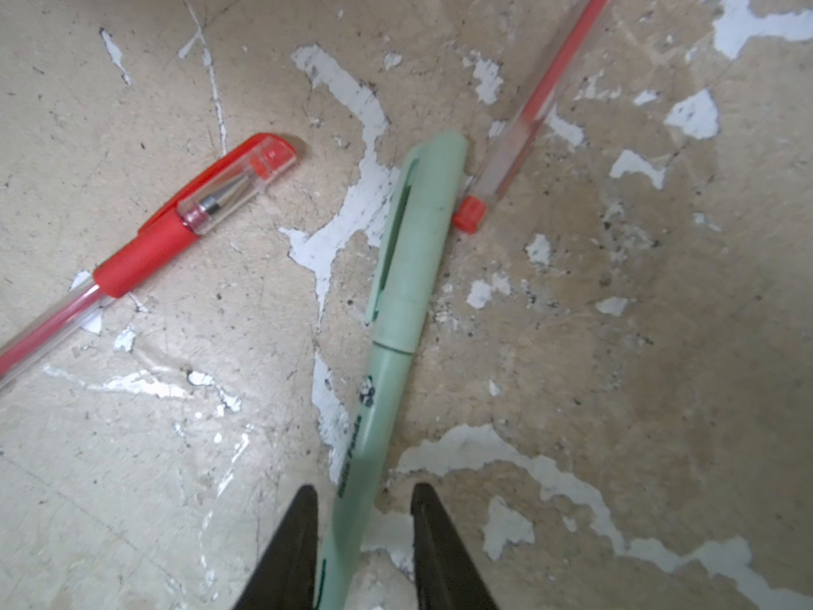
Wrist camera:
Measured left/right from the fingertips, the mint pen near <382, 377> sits 0.3 inches right.
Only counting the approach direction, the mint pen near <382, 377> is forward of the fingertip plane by 0.8 inches.
